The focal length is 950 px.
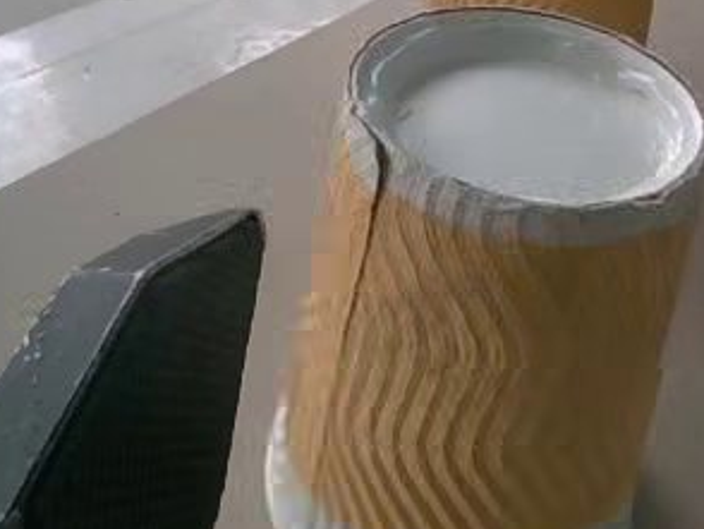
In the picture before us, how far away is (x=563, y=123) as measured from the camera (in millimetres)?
132

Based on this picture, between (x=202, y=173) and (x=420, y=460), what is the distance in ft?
0.422

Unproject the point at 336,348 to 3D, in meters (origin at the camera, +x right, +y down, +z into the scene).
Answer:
(-0.002, 0.012, 0.142)

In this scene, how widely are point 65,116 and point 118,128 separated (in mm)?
15

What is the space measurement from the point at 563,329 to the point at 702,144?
3.2cm

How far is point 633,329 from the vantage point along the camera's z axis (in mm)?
135

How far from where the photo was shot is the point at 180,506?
8.4 centimetres

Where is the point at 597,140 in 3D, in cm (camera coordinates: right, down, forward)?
(3.4, -1.7, 12.9)

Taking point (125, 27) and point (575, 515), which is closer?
point (575, 515)

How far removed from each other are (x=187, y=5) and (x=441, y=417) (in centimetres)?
21.9

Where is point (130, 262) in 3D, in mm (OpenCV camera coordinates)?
(-18, 0, 83)

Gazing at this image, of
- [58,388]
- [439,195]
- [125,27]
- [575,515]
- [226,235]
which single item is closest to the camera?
[58,388]

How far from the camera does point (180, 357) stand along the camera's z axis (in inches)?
3.28

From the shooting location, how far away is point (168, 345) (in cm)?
8.1

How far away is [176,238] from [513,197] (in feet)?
0.149

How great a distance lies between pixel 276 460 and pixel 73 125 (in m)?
0.127

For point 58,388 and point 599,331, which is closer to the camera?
point 58,388

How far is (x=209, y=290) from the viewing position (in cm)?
9.0

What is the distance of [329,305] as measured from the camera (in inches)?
5.57

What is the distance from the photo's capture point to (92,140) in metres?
0.257

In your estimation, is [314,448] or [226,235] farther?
[314,448]

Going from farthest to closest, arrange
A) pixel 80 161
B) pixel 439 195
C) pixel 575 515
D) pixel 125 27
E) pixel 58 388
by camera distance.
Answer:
pixel 125 27
pixel 80 161
pixel 575 515
pixel 439 195
pixel 58 388

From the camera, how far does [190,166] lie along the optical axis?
250mm
